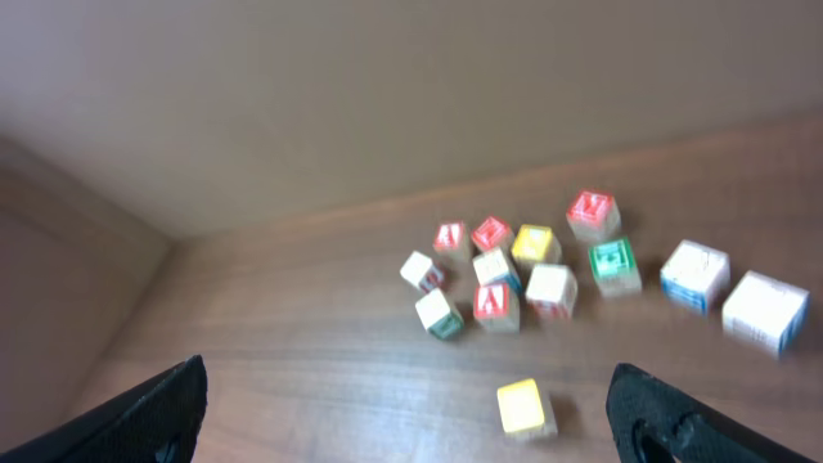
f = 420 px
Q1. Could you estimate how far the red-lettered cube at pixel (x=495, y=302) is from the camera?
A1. 358 millimeters.

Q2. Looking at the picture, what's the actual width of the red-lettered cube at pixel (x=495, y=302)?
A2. 38 millimeters, roughly.

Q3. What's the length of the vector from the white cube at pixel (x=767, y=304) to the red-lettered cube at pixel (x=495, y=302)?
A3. Straight line: 179 millimeters.

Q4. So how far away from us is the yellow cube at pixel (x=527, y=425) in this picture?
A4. Maybe 287 millimeters.

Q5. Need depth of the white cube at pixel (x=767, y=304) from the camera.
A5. Estimated at 250 millimeters.

